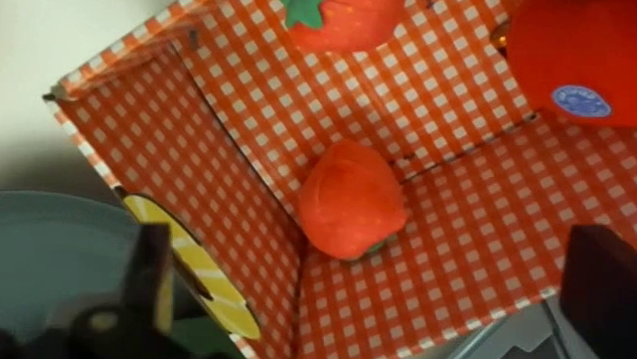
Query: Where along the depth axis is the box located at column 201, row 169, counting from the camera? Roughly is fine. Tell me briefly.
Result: The depth is 13 inches.
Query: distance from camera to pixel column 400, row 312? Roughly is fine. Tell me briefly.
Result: It's 13 inches away.
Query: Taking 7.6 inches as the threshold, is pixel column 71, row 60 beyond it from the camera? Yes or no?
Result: yes
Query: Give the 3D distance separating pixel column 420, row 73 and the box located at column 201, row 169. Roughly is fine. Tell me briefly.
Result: Approximately 5 inches.
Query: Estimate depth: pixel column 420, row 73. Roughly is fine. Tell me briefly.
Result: Its depth is about 14 inches.
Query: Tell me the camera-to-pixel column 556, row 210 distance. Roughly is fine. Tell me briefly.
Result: 13 inches or so.
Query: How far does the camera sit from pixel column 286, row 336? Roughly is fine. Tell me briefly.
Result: Roughly 14 inches.
